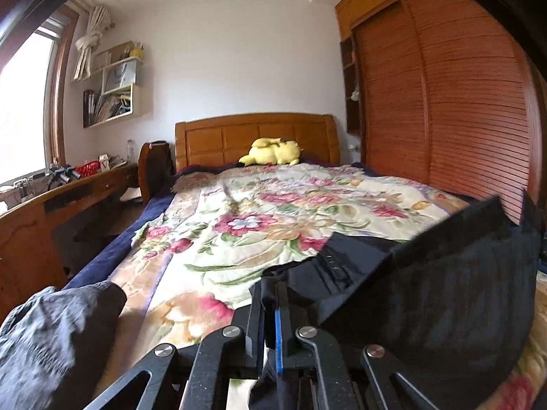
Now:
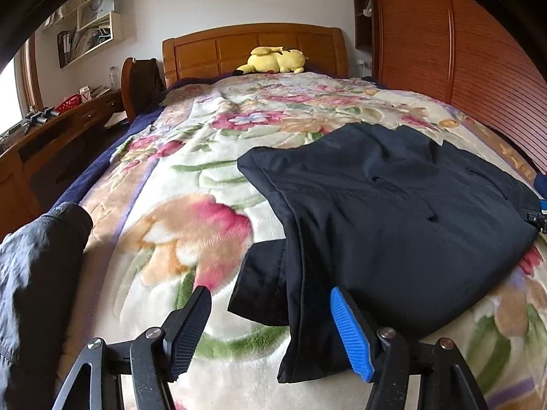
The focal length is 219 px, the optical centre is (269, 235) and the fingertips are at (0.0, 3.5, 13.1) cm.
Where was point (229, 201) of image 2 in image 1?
[223, 298]
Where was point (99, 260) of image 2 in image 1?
[131, 324]
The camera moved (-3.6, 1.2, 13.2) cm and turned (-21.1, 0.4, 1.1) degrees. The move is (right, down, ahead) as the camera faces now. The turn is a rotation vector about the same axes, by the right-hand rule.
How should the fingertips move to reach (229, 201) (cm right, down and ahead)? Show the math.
In image 1: (223, 298)
Lens distortion: too large to triangulate
Depth ~ 24.6 cm
Right of the camera = (x - centre x) * depth / focal length = (229 - 269) * 24.6 / 219 = -4.5 cm
Down from the camera = (y - centre y) * depth / focal length = (201 - 235) * 24.6 / 219 = -3.8 cm
Offset = (right, down, depth) - fingertips = (-4.5, -3.8, 24.6) - (0.0, 3.5, 13.1) = (-4.5, -7.3, 11.5) cm
Would the fingertips close on that exact spot? no
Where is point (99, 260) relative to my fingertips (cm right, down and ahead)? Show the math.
In image 1: (131, 324)
Lens distortion: too large to triangulate
Depth ~ 19.4 cm
Right of the camera ~ -19.6 cm
Down from the camera ~ 2.9 cm
Offset = (right, down, depth) - fingertips = (-19.6, 2.9, 19.4) - (0.0, 3.5, 13.1) = (-19.6, -0.6, 6.3) cm
Would the fingertips close on that exact spot? no
